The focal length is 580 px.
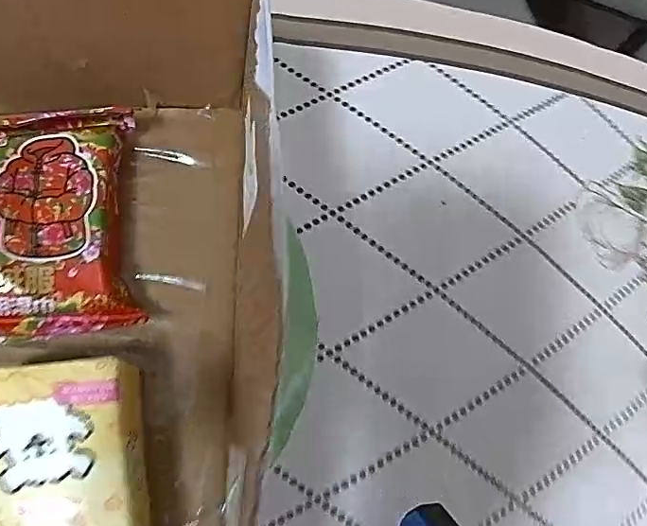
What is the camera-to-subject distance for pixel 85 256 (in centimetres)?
21.8

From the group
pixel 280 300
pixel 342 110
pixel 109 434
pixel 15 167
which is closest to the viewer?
pixel 280 300

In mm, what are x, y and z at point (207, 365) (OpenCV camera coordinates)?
(-50, 44, 244)

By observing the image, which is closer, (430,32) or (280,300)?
(280,300)

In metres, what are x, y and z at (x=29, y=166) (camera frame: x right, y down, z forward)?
(-0.123, -0.044, 0.224)

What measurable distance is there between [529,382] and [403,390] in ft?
0.228

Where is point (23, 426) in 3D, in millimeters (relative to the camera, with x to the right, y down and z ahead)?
(-105, 57, 179)

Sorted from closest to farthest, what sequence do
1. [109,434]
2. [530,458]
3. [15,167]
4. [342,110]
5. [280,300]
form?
1. [280,300]
2. [109,434]
3. [15,167]
4. [530,458]
5. [342,110]

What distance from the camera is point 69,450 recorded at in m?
0.180

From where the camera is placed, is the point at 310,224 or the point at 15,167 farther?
the point at 310,224

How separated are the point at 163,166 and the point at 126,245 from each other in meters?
0.043

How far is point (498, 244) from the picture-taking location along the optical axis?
29.3cm

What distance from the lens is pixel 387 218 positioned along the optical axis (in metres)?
0.285

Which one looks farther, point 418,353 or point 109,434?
point 418,353

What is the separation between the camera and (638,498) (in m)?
0.277

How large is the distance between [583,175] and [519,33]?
94 millimetres

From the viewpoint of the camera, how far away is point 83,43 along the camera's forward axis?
21.7 cm

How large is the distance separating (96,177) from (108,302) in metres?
0.055

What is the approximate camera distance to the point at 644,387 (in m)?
0.292

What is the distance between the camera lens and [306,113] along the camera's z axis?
29.2cm

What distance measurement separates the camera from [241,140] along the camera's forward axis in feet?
0.899

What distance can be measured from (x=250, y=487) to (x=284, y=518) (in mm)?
111

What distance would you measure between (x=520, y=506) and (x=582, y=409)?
6.0 centimetres
